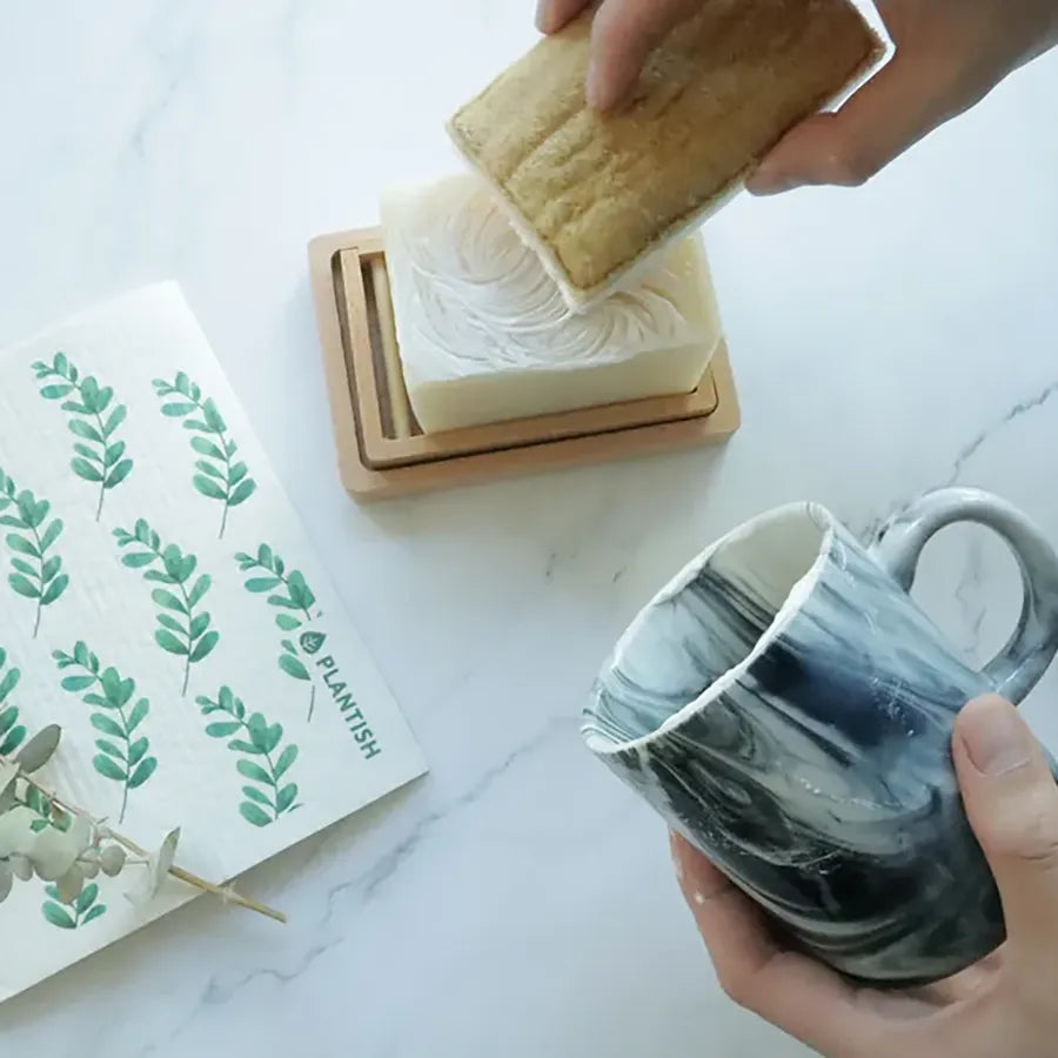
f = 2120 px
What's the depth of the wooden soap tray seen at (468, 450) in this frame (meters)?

0.655 meters.

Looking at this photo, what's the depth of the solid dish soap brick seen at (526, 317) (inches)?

24.4 inches.

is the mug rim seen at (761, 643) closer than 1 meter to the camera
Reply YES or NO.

YES.

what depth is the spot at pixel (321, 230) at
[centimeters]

68.5 centimeters.

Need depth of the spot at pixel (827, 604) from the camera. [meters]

0.483 meters.

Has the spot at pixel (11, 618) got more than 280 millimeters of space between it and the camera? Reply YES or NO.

YES.

